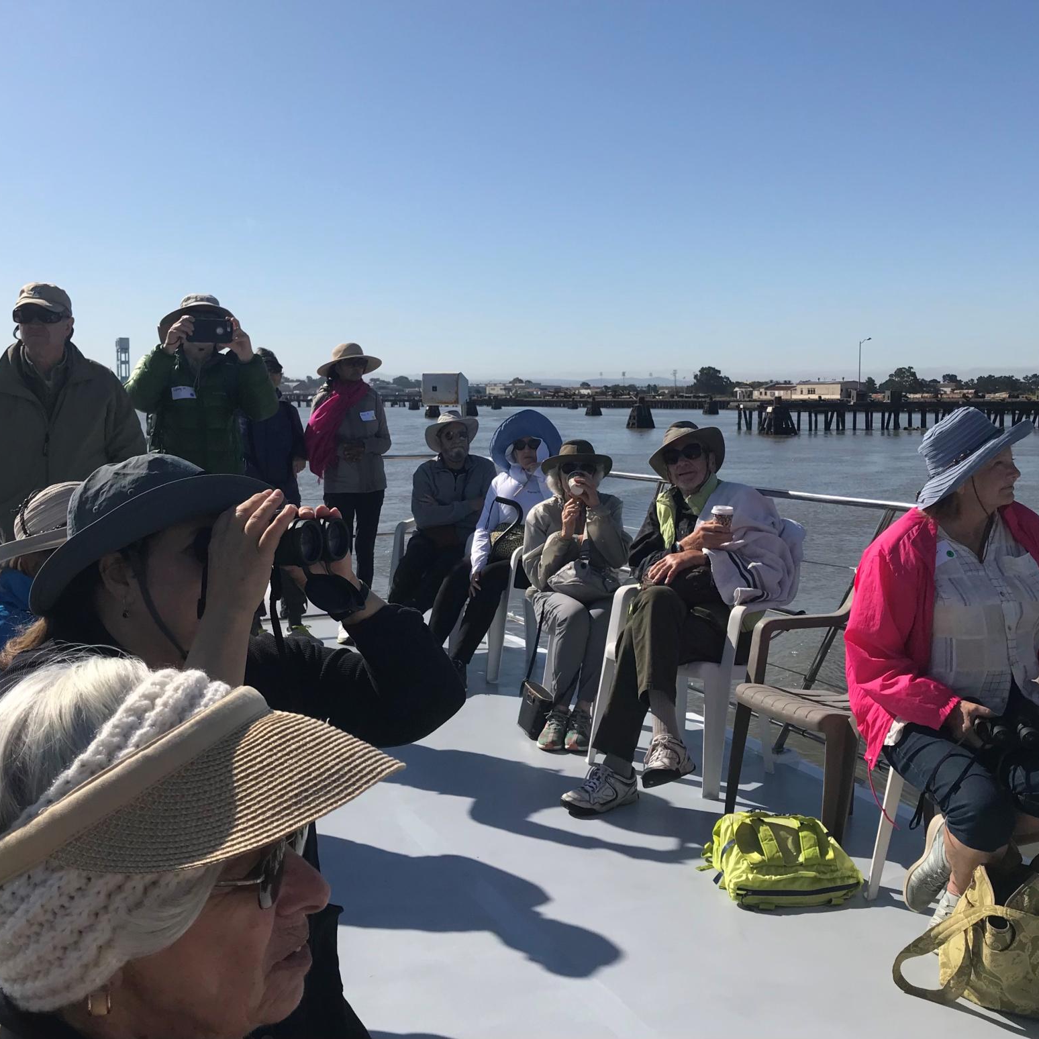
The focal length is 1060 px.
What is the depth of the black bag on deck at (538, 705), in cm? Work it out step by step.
Endpoints: (532, 681), (532, 739)
True span: about 21.7 cm
Span in the image = 739 - 681 = 58 px
Distance from the camera = focal length * true span / span in the image = 1060 * 21.7 / 58 = 396.6 cm
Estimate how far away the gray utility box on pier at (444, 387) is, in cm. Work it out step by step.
Endpoints: (421, 389), (468, 389)
True span: about 28.1 cm
Span in the image = 468 - 421 = 47 px
Distance from the camera = focal length * true span / span in the image = 1060 * 28.1 / 47 = 633.7 cm
